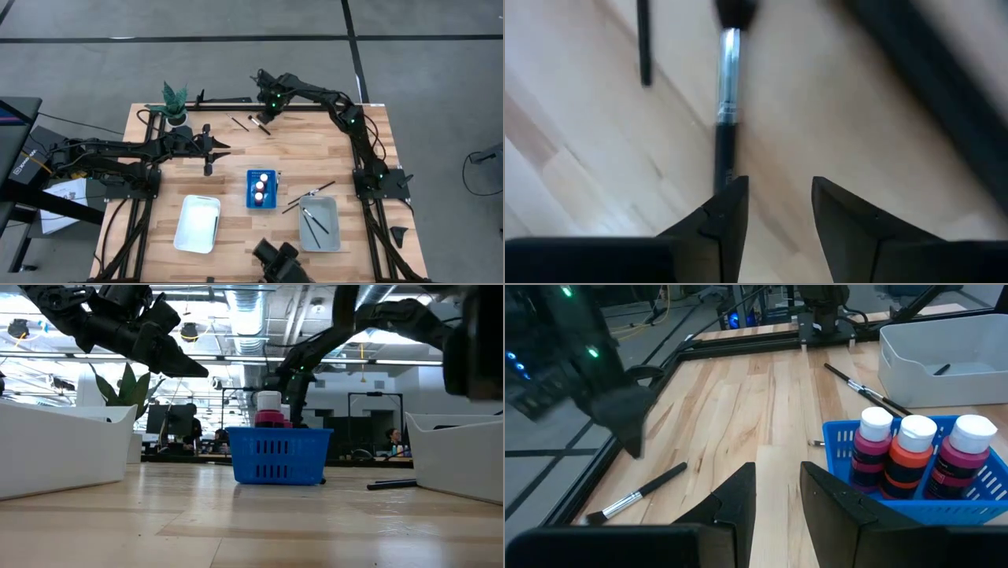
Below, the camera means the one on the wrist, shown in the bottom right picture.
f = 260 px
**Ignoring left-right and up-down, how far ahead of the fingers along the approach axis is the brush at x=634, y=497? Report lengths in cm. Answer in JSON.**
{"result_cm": 18.2}

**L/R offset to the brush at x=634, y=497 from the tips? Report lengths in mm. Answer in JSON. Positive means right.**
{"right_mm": -172}

